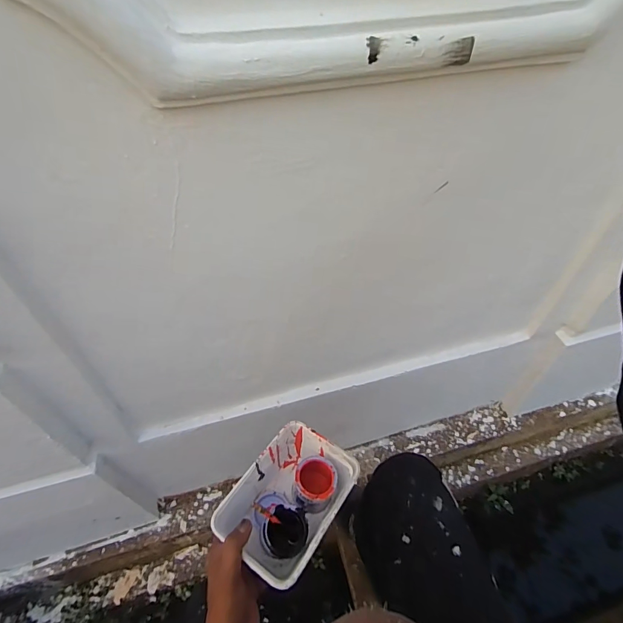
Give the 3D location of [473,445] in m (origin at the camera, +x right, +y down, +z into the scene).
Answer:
(0.461, 0.382, 1.105)

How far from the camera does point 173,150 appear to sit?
1.332 feet

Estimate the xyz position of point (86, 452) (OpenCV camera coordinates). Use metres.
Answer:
(-0.419, 0.264, 0.721)

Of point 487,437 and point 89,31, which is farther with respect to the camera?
point 487,437

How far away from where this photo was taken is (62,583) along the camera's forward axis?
100.3 cm

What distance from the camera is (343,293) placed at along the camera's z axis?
0.662 m

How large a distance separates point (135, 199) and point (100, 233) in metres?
0.061

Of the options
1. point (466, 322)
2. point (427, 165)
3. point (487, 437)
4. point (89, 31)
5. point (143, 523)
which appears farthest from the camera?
point (487, 437)

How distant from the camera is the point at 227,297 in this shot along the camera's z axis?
0.592 metres

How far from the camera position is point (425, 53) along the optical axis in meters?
0.377

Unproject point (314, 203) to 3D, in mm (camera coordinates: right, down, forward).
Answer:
(4, -147, 530)

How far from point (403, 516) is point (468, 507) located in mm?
814

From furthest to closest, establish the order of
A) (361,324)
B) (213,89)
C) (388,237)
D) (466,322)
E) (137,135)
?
(466,322)
(361,324)
(388,237)
(137,135)
(213,89)

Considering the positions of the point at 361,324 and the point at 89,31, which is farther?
the point at 361,324

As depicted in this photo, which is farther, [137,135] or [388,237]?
[388,237]

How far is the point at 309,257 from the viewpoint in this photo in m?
0.594

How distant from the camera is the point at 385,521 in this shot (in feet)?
1.878

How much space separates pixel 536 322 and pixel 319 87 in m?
0.729

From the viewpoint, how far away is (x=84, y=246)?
0.452 m

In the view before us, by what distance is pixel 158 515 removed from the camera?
3.306 feet

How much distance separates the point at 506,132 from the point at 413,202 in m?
0.142

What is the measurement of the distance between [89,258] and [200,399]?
37.4cm

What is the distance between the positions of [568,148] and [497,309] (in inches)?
13.78
